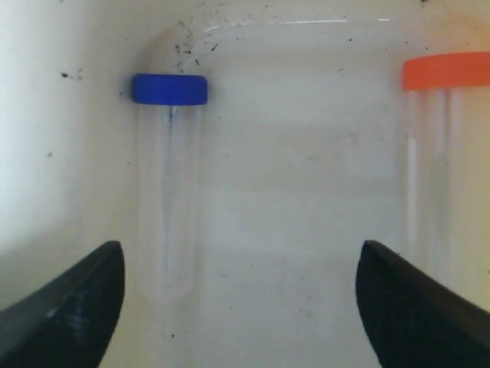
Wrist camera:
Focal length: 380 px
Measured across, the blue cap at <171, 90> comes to 1.4 cm.
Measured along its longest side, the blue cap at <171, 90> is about 3.5 cm.
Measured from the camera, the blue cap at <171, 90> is 17.1 cm away.
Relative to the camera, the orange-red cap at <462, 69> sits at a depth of 15.3 cm.
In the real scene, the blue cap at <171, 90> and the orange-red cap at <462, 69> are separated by 12.2 cm, point to point.
